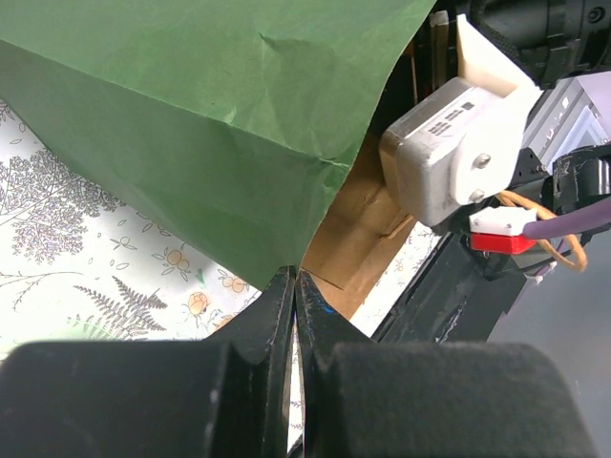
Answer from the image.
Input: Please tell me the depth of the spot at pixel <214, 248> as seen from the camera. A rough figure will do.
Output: Roughly 173 millimeters.
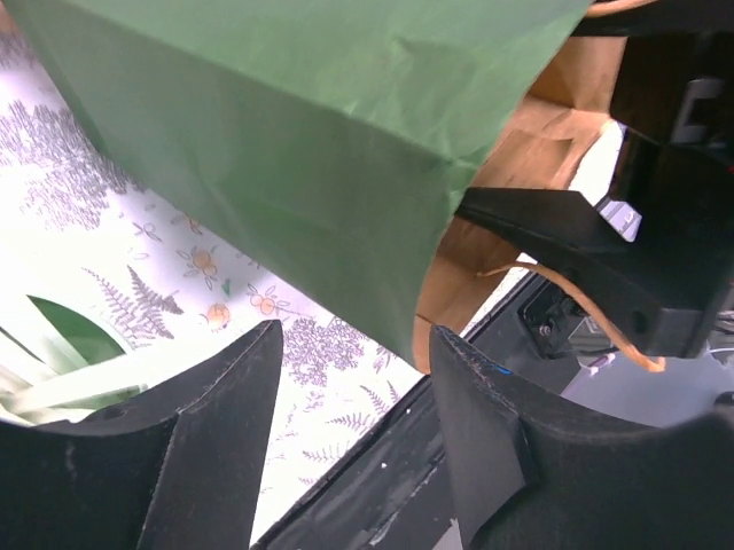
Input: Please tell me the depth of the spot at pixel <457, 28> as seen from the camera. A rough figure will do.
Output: Roughly 112 millimeters.
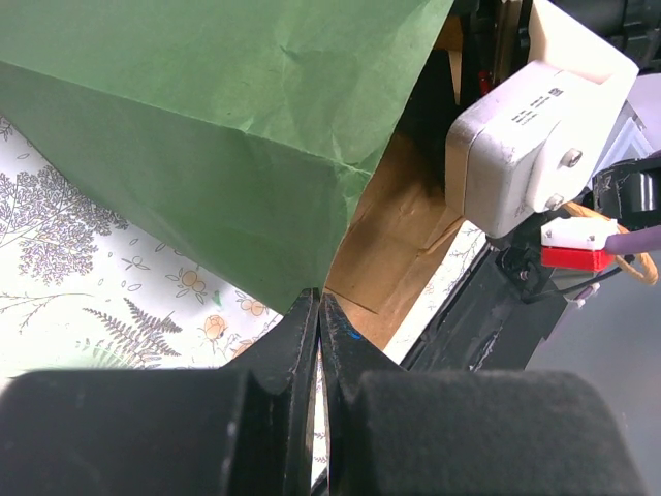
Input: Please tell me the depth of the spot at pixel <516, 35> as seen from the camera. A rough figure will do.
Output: Roughly 143 millimeters.
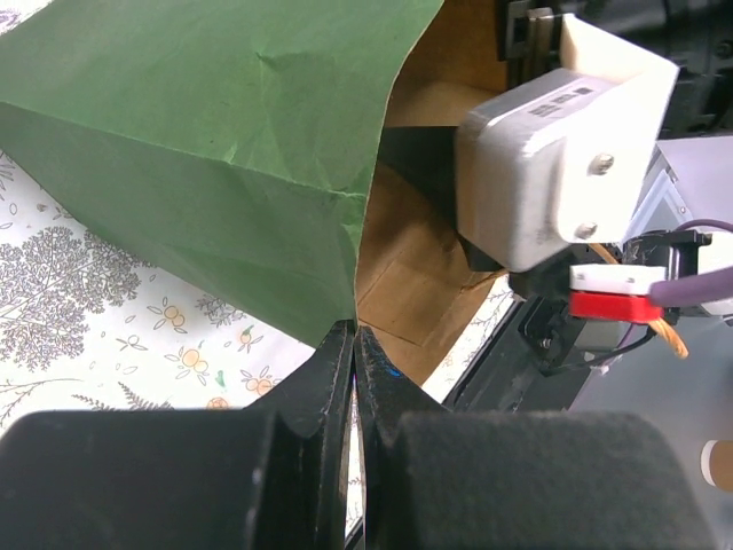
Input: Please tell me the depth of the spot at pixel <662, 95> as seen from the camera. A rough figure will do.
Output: Roughly 110 millimeters.
